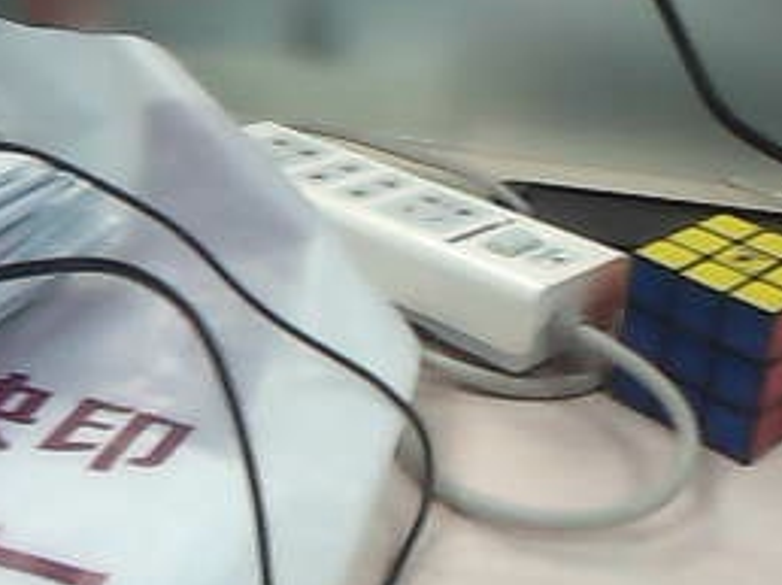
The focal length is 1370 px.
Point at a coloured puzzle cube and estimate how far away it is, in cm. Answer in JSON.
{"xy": [747, 331], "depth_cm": 44.1}
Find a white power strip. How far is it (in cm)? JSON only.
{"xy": [422, 231], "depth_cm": 49.5}
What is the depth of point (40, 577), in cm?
32.6
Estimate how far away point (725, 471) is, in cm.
45.1
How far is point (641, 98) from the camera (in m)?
0.68
